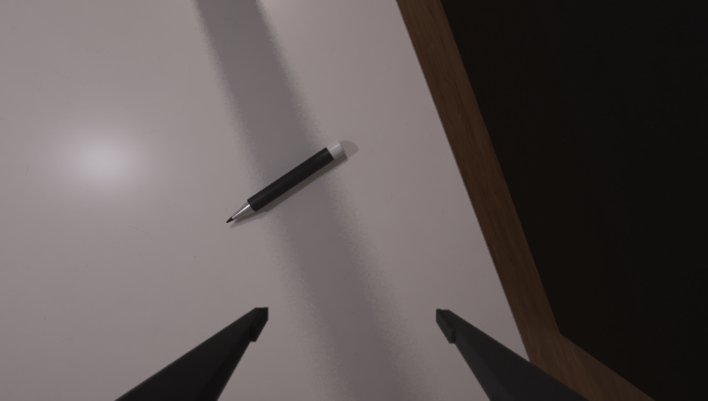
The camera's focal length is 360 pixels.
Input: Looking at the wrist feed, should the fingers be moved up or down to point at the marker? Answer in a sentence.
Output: The answer is up.
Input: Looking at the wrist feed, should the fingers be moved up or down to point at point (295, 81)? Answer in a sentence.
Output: The answer is up.
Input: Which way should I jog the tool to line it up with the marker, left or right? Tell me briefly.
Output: Left!
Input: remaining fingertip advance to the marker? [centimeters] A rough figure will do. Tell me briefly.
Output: 24 centimetres or so.
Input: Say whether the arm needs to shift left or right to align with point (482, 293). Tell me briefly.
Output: right
